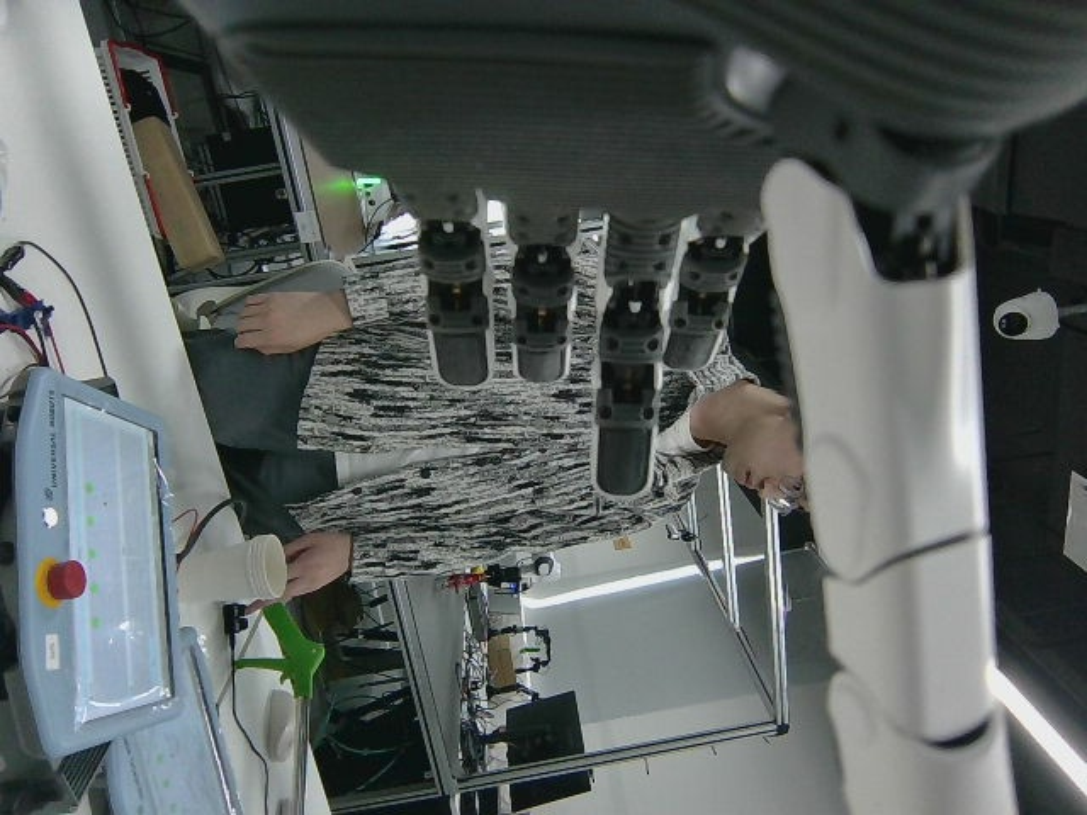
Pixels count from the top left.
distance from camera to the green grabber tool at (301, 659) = 1142 mm
